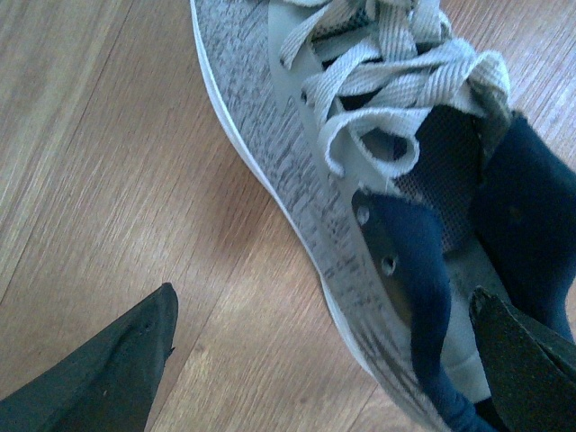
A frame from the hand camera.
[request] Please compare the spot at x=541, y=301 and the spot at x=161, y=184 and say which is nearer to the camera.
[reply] Between the spot at x=541, y=301 and the spot at x=161, y=184, the one closer to the camera is the spot at x=541, y=301.
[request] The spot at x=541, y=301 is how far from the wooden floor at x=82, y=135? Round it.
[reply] The Euclidean distance from the wooden floor at x=82, y=135 to the spot at x=541, y=301 measures 8 in.
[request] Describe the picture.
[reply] A grey and navy lace-up shoe lies on a brown wooden surface, with dark gripper fingers at the bottom edge of the view.
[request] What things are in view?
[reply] A grey shoe with light laces and dark blue parts, a wooden surface, and two dark gripper fingers.
